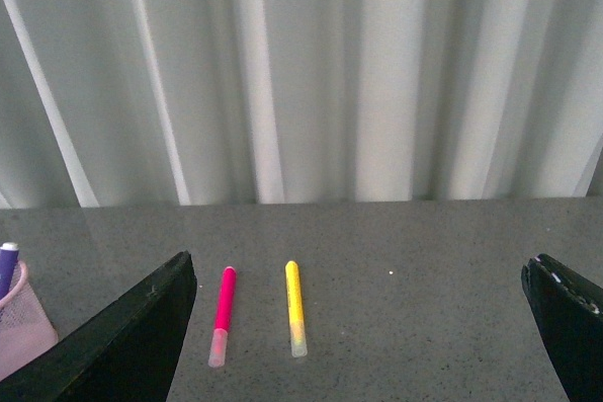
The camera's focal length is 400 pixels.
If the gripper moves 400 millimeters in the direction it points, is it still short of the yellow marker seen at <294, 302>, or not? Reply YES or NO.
NO

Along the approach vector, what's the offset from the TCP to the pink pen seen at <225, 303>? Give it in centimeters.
Around 25.0 centimeters to go.

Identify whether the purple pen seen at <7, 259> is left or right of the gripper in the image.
Going by the photo, left.

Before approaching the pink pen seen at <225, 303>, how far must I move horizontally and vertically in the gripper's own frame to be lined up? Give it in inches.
Move 4.7 inches to the left and 11.3 inches down.

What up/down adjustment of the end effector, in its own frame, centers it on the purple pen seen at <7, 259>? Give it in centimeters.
Go 17.8 centimeters down.

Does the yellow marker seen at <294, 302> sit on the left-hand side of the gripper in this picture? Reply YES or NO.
YES

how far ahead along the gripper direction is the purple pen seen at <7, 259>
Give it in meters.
Estimated 0.199 meters.

